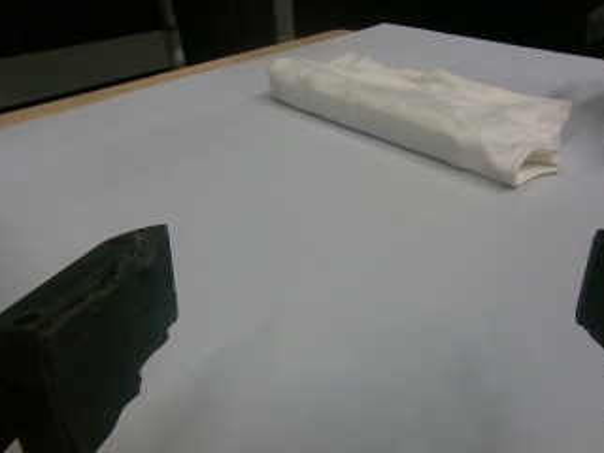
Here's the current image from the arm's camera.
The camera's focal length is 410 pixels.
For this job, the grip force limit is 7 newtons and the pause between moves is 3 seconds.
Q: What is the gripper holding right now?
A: Nothing, it is empty.
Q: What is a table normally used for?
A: A table is normally used for putting things on or working at.
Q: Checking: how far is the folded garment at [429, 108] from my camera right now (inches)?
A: 12.0 inches
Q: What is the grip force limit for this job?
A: The grip force limit is 7 newtons.
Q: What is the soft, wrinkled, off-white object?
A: It is a piece of folded fabric.
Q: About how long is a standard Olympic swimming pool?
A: 50 metres
